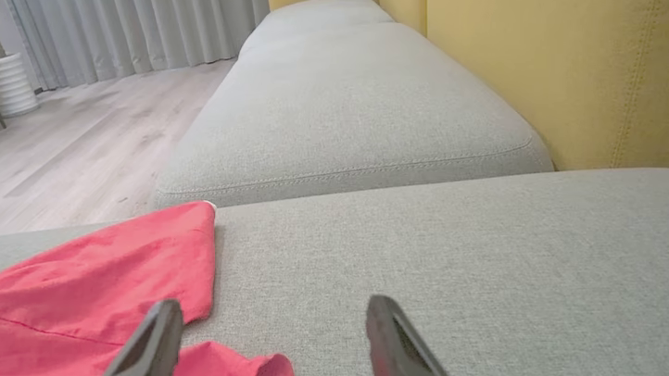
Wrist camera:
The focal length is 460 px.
depth reading for the spot at [235, 20] (meters): 3.611
real distance the spot at [364, 284] to the spot at [369, 210] (meters): 0.119
larger camera distance the spot at [269, 100] or the spot at [440, 315]: spot at [269, 100]
the spot at [369, 210] camera range (meters): 0.416
the spot at [602, 317] distance from viewpoint (meters): 0.268
